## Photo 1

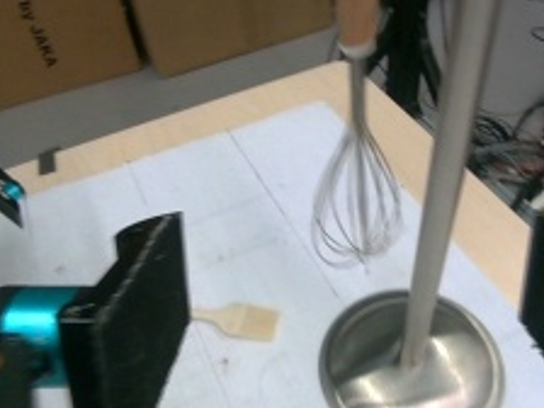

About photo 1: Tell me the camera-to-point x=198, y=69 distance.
Depth: 202 centimeters.
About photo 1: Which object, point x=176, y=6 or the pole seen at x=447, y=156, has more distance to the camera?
Probably point x=176, y=6.
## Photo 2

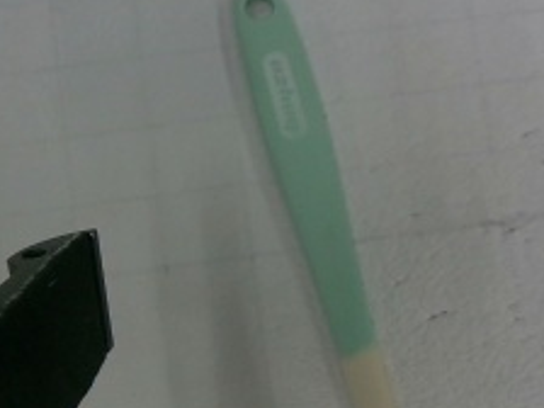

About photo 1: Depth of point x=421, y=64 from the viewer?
Looks like 151 centimeters.
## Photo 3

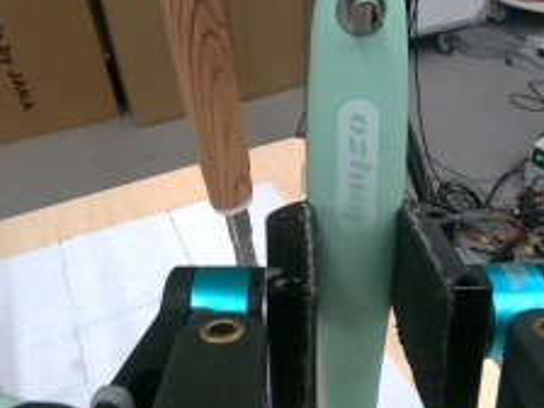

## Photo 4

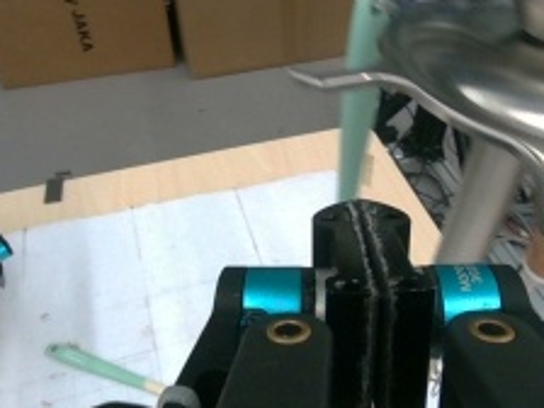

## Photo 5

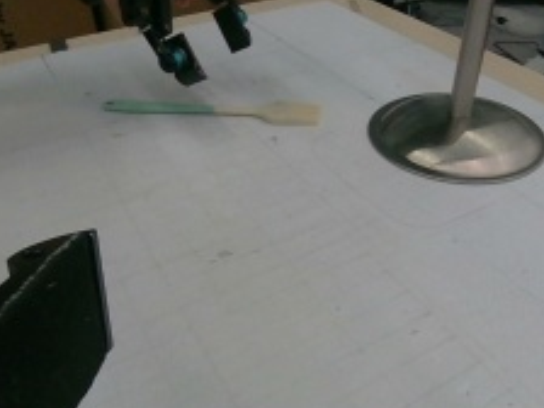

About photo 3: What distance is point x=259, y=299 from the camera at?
Around 8 centimeters.
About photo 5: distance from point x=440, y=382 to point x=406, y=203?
It's about 15 centimeters.
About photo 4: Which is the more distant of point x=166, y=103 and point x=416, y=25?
Point x=166, y=103.
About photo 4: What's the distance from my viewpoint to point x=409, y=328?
Depth: 8 centimeters.
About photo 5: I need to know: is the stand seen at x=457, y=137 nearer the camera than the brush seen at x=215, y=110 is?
Yes.
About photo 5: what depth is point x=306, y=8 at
Roughly 72 centimeters.
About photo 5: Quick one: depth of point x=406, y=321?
About 28 centimeters.
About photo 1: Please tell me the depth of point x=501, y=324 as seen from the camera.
It's 44 centimeters away.
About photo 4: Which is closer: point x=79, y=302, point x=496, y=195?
Point x=496, y=195, by the look of it.
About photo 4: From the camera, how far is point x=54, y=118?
I'd say 183 centimeters.
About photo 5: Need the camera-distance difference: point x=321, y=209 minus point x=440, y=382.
by 12 centimeters
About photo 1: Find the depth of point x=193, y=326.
The camera is 47 centimeters from point x=193, y=326.
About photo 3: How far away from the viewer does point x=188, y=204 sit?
Its depth is about 65 centimeters.
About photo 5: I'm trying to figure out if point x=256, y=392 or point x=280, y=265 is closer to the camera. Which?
It's point x=256, y=392.
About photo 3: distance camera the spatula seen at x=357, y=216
It's 10 centimeters away.
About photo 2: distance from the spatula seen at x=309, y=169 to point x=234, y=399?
Around 6 centimeters, point to point.
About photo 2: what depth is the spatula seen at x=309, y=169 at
Depth: 14 centimeters.
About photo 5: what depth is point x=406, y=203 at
37 centimeters or so.
